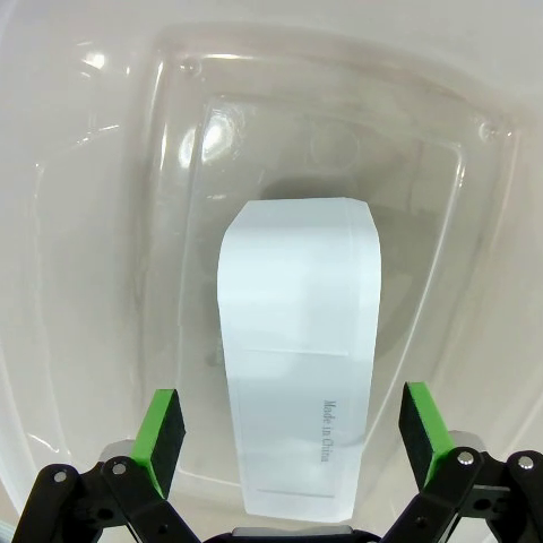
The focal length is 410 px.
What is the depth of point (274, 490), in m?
0.152
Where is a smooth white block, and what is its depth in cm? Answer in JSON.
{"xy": [299, 272], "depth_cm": 11.4}
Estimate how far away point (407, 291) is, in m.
0.192
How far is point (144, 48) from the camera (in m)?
0.153
